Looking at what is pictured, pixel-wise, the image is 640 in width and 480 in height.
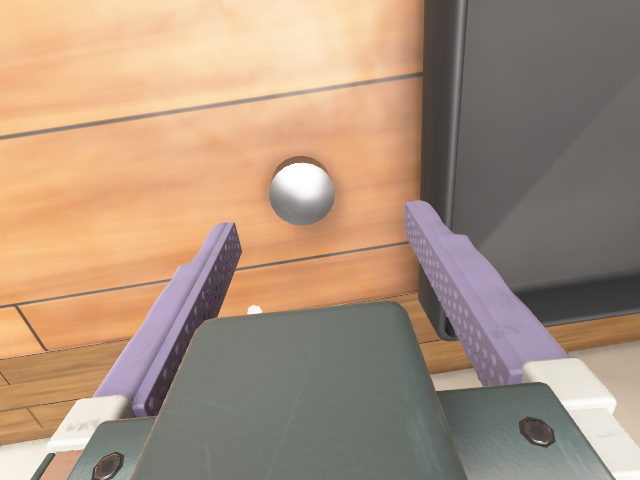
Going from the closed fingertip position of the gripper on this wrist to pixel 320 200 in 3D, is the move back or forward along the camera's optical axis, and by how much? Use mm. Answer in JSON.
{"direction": "forward", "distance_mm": 40}

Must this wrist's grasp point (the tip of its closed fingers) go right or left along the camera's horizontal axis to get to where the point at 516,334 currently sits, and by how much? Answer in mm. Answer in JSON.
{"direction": "right", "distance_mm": 46}

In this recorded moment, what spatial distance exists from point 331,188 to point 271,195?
0.036m

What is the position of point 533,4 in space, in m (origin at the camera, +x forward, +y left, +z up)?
(0.184, -0.113, 0.125)

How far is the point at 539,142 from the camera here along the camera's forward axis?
0.717 feet

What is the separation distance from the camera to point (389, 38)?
19.2 cm

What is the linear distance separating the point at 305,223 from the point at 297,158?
0.040m

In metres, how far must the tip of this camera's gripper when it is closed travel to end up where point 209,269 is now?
0.060

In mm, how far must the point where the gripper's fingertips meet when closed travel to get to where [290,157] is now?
69

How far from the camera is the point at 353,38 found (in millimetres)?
191

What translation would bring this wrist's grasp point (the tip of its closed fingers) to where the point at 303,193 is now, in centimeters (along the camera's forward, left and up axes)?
(3.6, 1.0, 2.1)

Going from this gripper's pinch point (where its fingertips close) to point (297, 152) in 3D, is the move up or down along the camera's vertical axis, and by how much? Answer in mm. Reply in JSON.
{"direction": "up", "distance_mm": 49}

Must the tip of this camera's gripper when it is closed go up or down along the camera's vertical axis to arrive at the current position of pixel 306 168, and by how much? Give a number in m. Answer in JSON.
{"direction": "up", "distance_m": 0.036}

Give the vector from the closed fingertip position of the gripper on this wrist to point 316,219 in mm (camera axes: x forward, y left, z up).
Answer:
(48, 3, 7)

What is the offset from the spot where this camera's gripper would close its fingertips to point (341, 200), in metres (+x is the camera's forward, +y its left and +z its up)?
(0.064, -0.014, 0.020)

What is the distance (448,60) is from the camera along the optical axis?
0.530ft

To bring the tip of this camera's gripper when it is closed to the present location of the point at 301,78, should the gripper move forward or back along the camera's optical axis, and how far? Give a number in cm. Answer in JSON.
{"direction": "forward", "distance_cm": 2.9}

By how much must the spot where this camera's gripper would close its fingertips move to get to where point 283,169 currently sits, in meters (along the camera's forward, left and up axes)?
(0.033, 0.022, 0.035)

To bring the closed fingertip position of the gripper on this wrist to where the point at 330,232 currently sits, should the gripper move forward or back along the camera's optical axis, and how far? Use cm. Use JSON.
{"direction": "forward", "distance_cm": 7.4}

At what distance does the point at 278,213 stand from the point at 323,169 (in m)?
0.038
